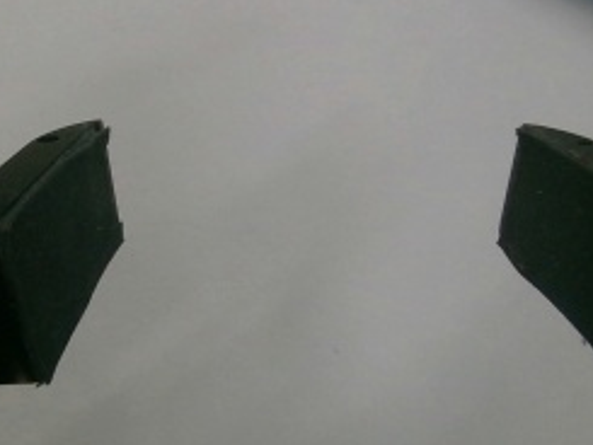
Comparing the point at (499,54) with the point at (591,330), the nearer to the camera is the point at (591,330).
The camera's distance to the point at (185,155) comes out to 0.191 m.
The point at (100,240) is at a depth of 0.099 m.
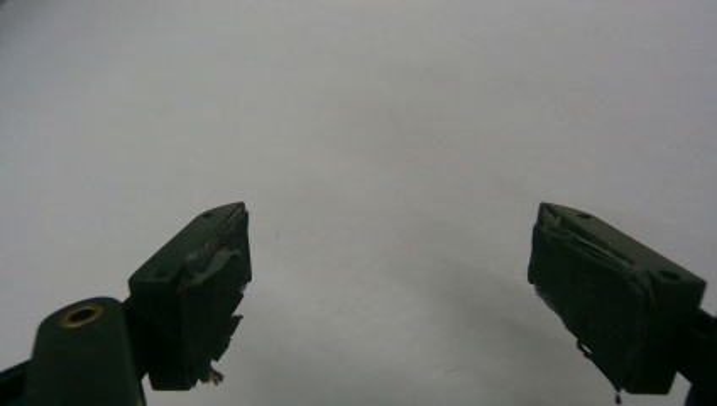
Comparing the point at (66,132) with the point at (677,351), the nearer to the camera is the point at (677,351).
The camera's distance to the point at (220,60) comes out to 0.218 m.
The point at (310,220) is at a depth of 0.160 m.
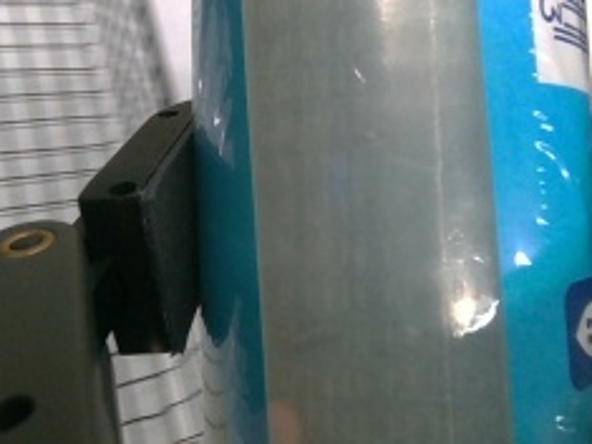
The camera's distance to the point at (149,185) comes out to 0.079 m.
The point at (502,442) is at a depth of 0.066 m.
